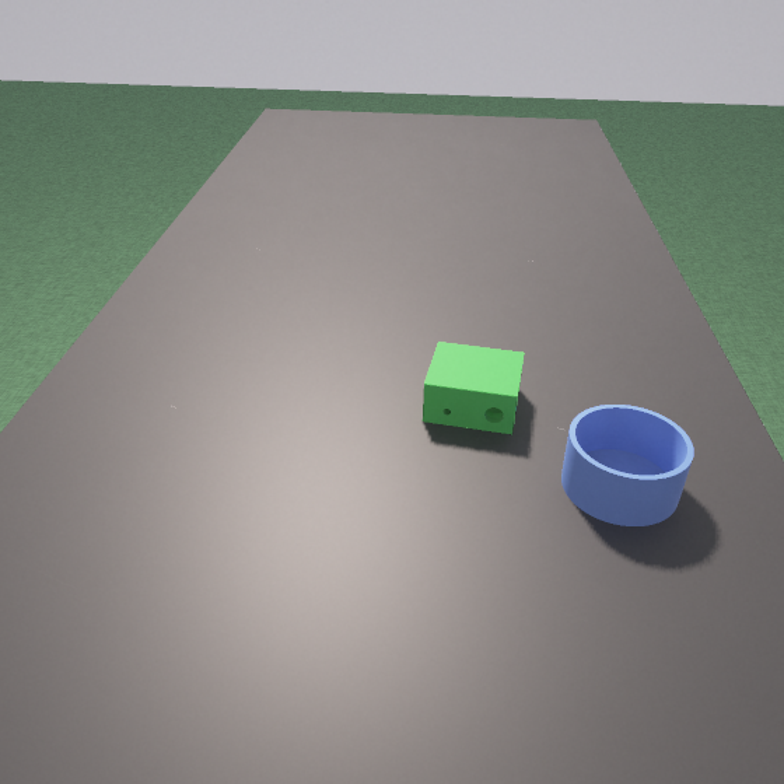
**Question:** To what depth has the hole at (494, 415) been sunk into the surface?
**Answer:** roughly 12 mm

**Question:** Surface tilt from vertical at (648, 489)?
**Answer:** roughly 0°

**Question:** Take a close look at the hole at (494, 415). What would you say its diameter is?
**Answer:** roughly 13 mm

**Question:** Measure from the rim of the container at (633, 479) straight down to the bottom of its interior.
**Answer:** roughly 35 mm

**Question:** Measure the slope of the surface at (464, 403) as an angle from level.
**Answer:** roughly 90°

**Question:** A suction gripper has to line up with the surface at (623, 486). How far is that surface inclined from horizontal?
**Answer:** roughly 90°

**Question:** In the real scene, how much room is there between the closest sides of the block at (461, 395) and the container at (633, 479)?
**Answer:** roughly 44 mm

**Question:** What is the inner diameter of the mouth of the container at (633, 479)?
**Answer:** roughly 67 mm

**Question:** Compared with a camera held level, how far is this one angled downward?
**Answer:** roughly 35°

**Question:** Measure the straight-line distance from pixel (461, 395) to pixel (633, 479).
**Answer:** roughly 133 mm

